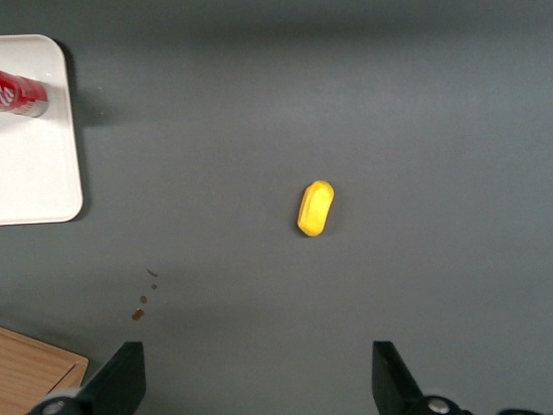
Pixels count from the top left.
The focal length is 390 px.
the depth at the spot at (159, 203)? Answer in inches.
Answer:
23.6
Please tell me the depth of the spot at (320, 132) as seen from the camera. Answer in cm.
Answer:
59.6
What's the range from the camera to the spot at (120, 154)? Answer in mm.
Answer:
586
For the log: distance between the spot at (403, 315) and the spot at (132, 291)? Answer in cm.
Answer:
44.8
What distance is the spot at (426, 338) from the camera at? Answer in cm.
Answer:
65.2
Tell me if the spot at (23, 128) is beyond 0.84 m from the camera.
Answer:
no
